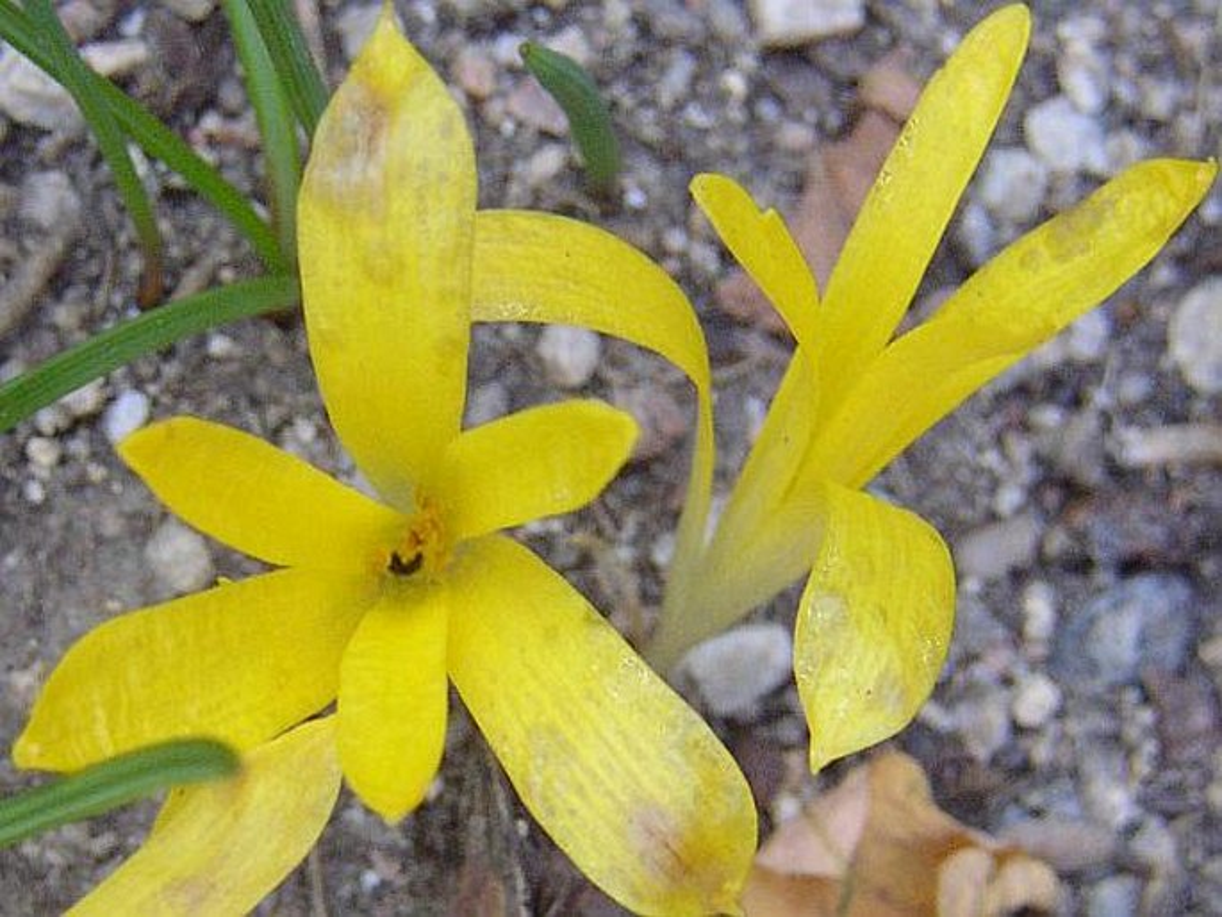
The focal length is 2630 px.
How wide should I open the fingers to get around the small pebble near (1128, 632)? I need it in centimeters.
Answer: 0.6 centimeters
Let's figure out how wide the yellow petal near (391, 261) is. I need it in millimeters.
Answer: 9 millimeters
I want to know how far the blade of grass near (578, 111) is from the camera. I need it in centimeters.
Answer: 17.4 centimeters
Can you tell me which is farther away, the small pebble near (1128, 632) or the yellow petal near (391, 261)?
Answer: The small pebble
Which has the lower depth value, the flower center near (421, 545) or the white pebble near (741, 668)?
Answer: The flower center
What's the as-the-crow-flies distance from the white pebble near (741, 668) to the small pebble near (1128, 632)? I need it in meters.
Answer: 0.029 meters
